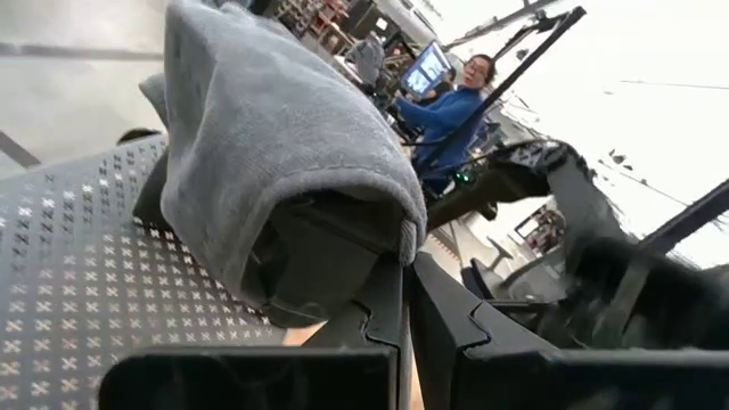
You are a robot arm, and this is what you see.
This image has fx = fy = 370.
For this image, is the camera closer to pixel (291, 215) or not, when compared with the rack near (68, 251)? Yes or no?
yes
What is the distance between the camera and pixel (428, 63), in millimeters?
3046 mm
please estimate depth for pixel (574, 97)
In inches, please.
194.4 in
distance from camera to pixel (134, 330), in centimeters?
23.3 cm
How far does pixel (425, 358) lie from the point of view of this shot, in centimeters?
7.6 cm
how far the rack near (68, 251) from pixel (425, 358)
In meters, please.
0.266 m
